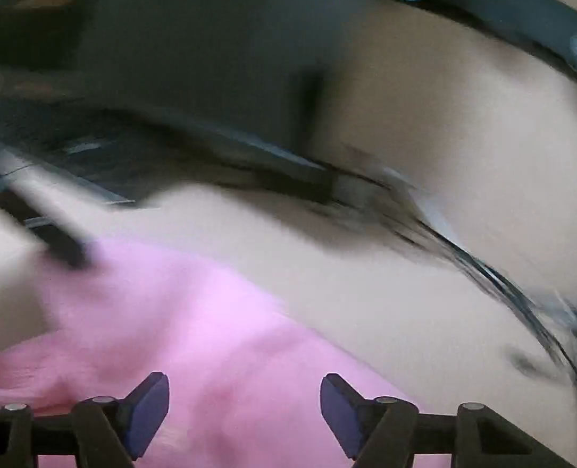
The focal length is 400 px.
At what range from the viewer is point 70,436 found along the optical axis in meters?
0.067

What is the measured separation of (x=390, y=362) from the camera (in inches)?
10.42

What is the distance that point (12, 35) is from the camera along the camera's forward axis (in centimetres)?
50.2

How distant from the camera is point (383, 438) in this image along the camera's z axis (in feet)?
0.235

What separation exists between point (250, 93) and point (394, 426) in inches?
13.57

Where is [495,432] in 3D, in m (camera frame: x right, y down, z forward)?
(0.048, 0.041, 0.072)

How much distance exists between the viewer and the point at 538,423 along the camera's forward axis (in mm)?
237

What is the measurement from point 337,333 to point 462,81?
1.208 feet

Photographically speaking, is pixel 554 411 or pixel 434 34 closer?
pixel 554 411

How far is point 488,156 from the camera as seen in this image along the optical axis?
461 millimetres

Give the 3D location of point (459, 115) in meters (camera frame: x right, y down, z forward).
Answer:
(0.220, -0.158, 0.464)

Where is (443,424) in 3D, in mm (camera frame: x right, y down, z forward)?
(37, 42, 79)

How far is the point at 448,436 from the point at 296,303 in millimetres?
223

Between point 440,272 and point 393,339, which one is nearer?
point 393,339

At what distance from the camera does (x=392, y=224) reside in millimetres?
462

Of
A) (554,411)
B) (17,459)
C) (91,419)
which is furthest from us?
(554,411)

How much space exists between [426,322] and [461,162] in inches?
10.28

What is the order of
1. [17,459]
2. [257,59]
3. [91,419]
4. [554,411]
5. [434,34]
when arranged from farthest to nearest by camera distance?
[434,34] → [257,59] → [554,411] → [91,419] → [17,459]

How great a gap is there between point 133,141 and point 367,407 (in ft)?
1.352

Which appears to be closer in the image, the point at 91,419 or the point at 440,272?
the point at 91,419

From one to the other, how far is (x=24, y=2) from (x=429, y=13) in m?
0.615

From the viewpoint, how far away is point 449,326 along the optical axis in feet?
1.046

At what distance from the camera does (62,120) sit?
0.453m
